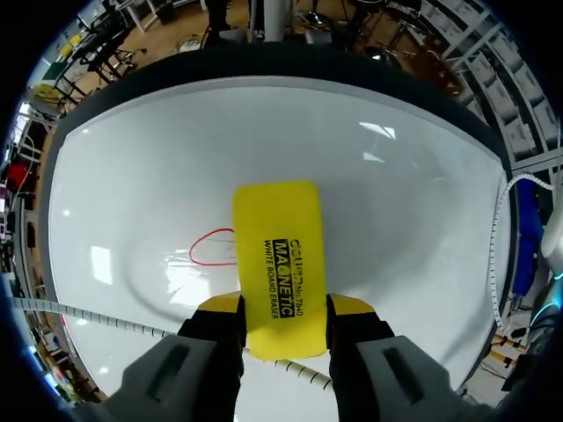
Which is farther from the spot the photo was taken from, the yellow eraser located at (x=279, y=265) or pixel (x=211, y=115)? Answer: pixel (x=211, y=115)
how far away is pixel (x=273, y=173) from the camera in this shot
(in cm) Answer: ~13.4 cm
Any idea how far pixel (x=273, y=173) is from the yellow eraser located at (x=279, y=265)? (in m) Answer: ~0.069 m
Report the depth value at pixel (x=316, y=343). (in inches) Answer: ~3.6 in
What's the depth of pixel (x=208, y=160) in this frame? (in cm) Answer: ~13.3 cm
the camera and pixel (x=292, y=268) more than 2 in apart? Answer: yes
